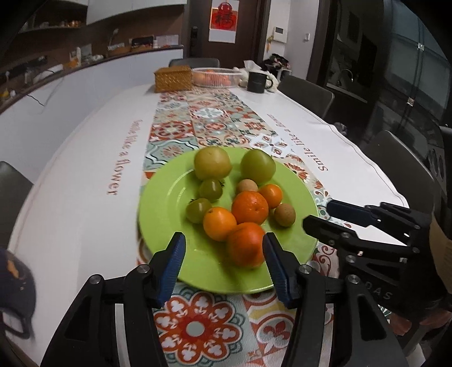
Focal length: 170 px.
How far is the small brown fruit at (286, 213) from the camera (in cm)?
19.2
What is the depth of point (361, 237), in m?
0.196
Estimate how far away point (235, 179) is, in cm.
24.9
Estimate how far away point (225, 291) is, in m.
0.129
